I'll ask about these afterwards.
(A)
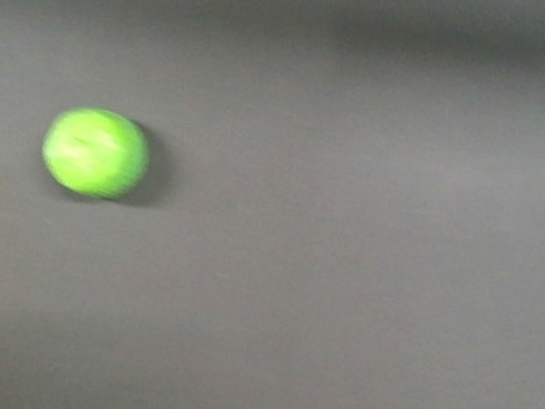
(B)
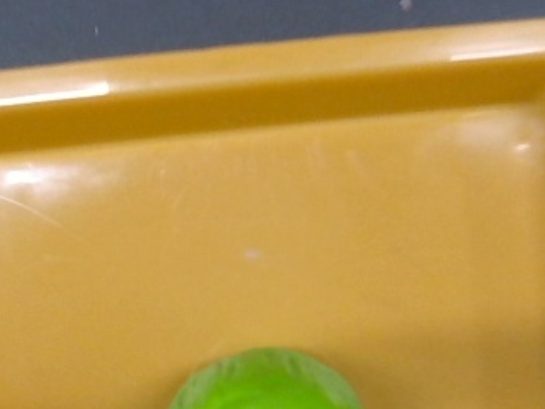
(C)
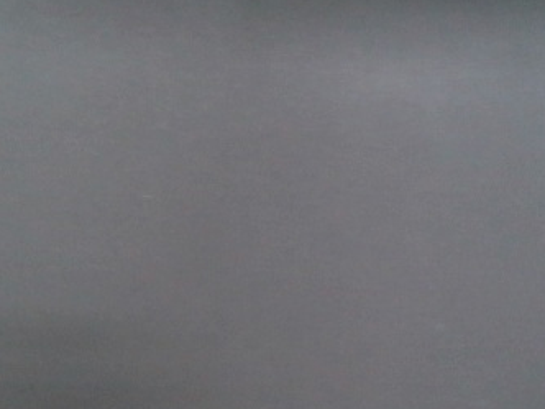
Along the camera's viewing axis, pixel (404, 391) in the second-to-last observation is 0.243 m out.
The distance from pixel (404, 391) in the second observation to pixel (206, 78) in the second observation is 0.140 m.
